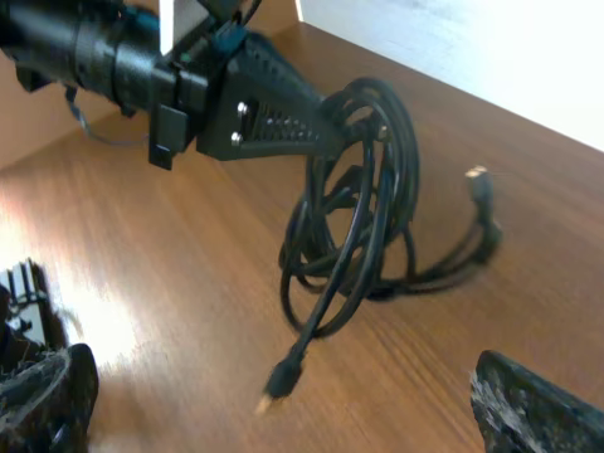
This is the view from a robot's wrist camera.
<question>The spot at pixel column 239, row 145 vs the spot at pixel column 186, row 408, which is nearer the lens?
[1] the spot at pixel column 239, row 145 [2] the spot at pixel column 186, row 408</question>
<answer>1</answer>
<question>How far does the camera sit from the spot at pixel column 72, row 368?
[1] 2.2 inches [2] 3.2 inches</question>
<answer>2</answer>
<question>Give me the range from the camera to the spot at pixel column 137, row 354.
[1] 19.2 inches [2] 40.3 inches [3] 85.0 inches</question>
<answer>1</answer>
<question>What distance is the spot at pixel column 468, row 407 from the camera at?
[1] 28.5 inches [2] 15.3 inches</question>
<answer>2</answer>
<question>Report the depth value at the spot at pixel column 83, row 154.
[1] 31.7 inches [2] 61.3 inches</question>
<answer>1</answer>
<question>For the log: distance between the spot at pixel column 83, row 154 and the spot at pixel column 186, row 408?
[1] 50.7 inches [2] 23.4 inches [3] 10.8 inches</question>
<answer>2</answer>
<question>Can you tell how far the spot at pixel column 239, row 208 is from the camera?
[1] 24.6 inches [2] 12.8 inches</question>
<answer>1</answer>
